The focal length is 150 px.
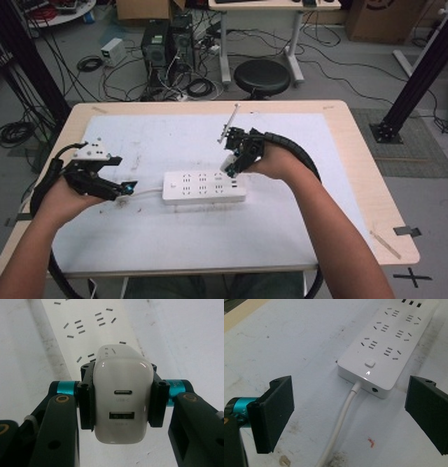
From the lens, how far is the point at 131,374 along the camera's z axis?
0.287 feet

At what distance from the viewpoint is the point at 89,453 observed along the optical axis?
7.87 inches

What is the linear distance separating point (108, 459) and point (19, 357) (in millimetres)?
180

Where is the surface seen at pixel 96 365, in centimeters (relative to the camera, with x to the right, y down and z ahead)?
(-0.9, -1.0, 8.7)

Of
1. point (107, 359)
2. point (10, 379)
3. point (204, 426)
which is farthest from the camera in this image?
point (10, 379)

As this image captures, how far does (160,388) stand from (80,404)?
4.6cm

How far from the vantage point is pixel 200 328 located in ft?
0.703

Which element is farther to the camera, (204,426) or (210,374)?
(210,374)

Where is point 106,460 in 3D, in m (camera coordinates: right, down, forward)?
(-0.007, 0.103, 0.202)

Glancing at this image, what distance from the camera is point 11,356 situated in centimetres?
19.2

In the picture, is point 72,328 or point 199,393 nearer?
point 72,328

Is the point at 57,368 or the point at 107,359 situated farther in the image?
the point at 57,368

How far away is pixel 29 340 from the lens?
0.637ft

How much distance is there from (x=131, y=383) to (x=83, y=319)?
11.8 centimetres

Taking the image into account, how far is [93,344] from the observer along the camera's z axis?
172 millimetres

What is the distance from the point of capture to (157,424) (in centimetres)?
9.5

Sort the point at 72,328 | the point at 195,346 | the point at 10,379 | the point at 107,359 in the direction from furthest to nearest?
the point at 195,346
the point at 10,379
the point at 72,328
the point at 107,359

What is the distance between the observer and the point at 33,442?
6.0 centimetres

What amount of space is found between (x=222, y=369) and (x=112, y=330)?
0.163m

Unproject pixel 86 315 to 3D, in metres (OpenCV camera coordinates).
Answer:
(-0.029, -0.077, 0.171)

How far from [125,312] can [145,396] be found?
0.402ft

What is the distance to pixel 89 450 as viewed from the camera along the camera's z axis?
7.87 inches

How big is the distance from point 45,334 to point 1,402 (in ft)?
0.346
